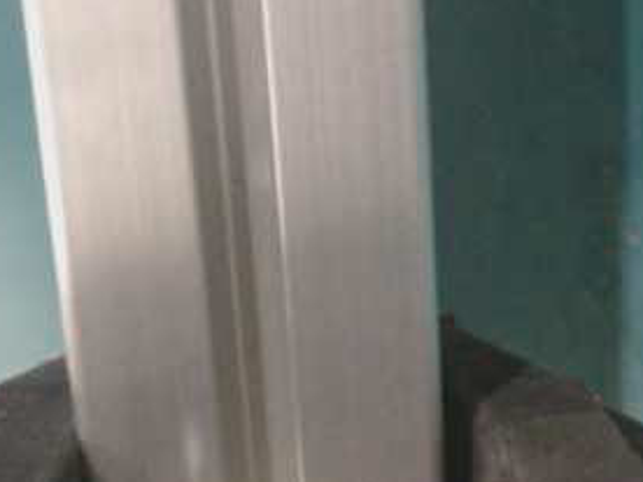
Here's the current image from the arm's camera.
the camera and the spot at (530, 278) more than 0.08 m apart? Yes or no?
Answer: Yes.
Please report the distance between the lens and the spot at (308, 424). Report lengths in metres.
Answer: About 0.120 m.
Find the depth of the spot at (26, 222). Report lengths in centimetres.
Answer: About 18.3 cm.
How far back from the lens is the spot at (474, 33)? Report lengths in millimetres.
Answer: About 176 mm.
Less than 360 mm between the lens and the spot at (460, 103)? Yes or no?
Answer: Yes.
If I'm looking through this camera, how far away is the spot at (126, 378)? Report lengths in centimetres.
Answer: About 11.8 cm.
